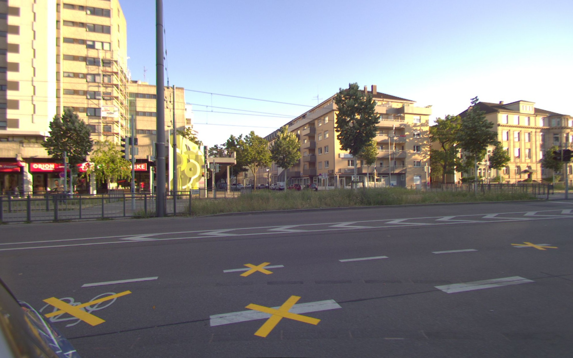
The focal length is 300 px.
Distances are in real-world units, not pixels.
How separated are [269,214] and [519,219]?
8.61 m

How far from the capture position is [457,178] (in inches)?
2414

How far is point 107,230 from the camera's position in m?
8.73

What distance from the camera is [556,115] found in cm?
6948

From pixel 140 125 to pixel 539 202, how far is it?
61145 mm

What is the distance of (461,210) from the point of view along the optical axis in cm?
1263

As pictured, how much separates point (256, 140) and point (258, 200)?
34609mm

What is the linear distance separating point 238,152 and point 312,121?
1983cm

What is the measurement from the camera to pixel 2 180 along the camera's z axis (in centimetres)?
4395

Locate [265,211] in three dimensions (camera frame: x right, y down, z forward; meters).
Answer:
(-0.70, 1.35, 12.48)

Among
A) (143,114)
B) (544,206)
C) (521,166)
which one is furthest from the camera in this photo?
(521,166)

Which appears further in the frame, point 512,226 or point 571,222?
point 571,222

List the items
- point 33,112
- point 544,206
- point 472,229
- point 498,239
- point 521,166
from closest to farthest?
point 498,239, point 472,229, point 544,206, point 33,112, point 521,166

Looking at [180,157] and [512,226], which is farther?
[180,157]

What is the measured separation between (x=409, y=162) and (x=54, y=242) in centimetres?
5707

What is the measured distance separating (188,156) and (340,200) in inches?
1259

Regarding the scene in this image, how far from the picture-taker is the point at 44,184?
4264 centimetres

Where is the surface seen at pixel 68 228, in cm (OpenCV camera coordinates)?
(-660, 152, 919)

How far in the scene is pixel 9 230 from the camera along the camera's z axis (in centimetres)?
891

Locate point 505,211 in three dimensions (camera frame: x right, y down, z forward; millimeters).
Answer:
(8980, 1315, 11957)

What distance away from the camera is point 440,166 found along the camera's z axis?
63810mm

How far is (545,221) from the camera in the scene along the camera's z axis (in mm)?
9433

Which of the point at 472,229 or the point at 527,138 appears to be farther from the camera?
the point at 527,138
